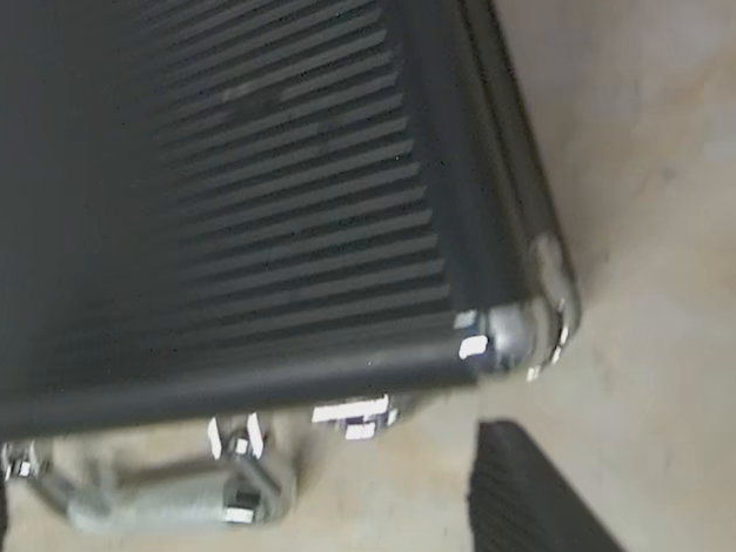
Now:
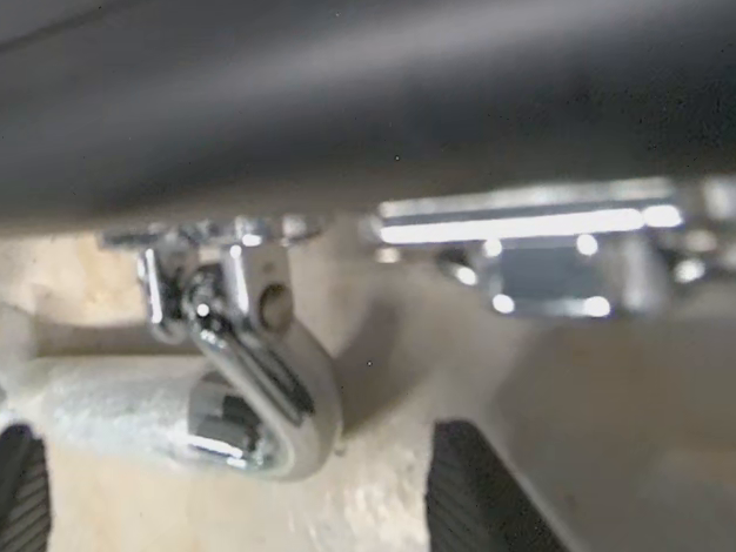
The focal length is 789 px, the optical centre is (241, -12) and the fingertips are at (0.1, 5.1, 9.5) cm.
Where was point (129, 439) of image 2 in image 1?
[190, 519]
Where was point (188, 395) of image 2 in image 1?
[222, 489]
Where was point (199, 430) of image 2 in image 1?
[230, 506]
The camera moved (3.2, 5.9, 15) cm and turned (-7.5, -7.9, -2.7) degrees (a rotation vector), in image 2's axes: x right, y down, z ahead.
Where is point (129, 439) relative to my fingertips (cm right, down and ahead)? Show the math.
Same point in image 1: (190, 519)
Lens distortion: small
With the camera's turn undone = (190, 519) rotated by (7.5, 7.9, 2.7) degrees = (278, 380)
Disparity in x = 278 - 129 = 149 px
Pixels from centre = 278 - 241 = 37 px
Depth = (focal length × move right - pixels from centre × move ahead) / disparity = (789 × 3.2 - 37 × 15) / 149 = (2524.8 - 555) / 149 = 1969.8 / 149 = 13.2 cm
Right of the camera ≈ -1.9 cm
Down from the camera ≈ 7.0 cm
From the fingertips = (right, down, depth) - fingertips = (-1.9, 7.0, 13.2) - (0.1, 5.1, 9.5) = (-2.0, 1.9, 3.7) cm
If I closed now, would that point be between the fingertips? no
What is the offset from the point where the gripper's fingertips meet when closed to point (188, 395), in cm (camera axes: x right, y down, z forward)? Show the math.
Same point in image 1: (222, 489)
Lens distortion: small
With the camera's turn undone = (222, 489) rotated by (7.5, 7.9, 2.7) degrees = (309, 357)
Disparity in x = 309 - 188 = 121 px
Pixels from centre = 309 - 241 = 68 px
Depth = (focal length × move right - pixels from centre × move ahead) / disparity = (789 × 3.2 - 68 × 15) / 121 = (2524.8 - 1020) / 121 = 1504.8 / 121 = 12.4 cm
Right of the camera ≈ -0.8 cm
Down from the camera ≈ 5.9 cm
From the fingertips = (right, down, depth) - fingertips = (-0.8, 5.9, 12.4) - (0.1, 5.1, 9.5) = (-0.9, 0.8, 2.9) cm
If I closed now, would that point be between the fingertips? no
